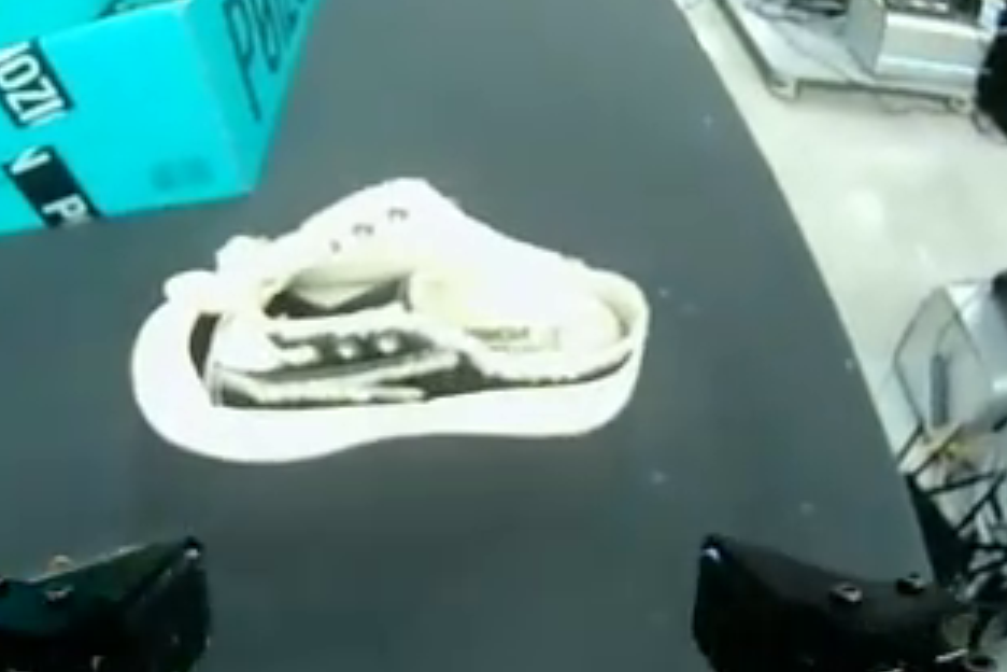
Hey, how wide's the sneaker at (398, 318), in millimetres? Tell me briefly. The sneaker at (398, 318) has a width of 123 mm.
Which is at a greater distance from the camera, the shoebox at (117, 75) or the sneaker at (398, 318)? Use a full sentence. Between the sneaker at (398, 318) and the shoebox at (117, 75), the one that lies farther from the camera is the shoebox.
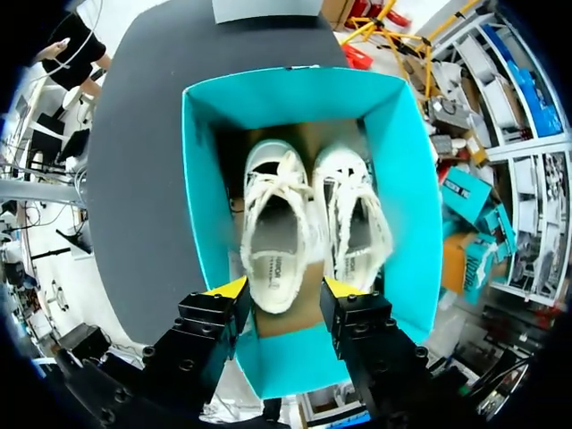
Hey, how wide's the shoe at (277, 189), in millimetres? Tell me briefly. The shoe at (277, 189) has a width of 78 mm.
